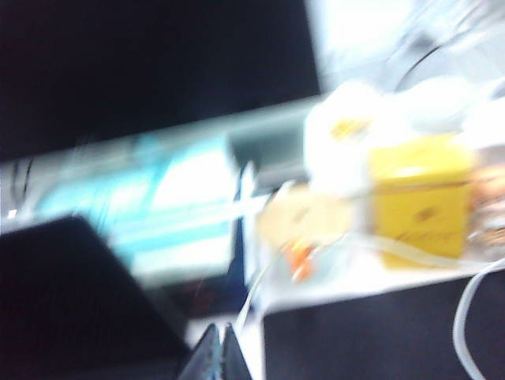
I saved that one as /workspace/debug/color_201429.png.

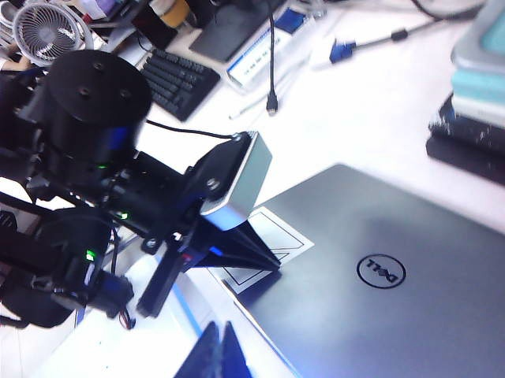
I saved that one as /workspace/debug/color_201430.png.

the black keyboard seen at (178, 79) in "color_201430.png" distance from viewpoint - 868 millimetres
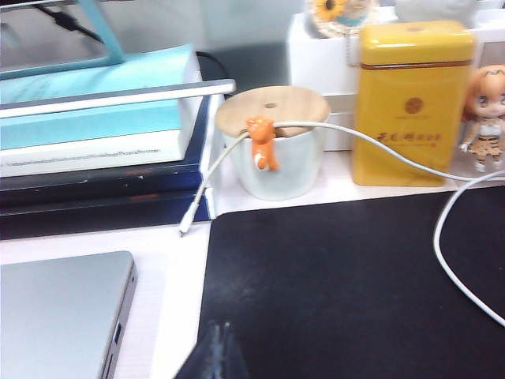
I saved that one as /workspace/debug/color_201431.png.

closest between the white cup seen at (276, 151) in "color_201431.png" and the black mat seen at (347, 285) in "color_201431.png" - The black mat
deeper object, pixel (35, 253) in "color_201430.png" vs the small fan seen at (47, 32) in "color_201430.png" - The small fan seen at (47, 32) in "color_201430.png"
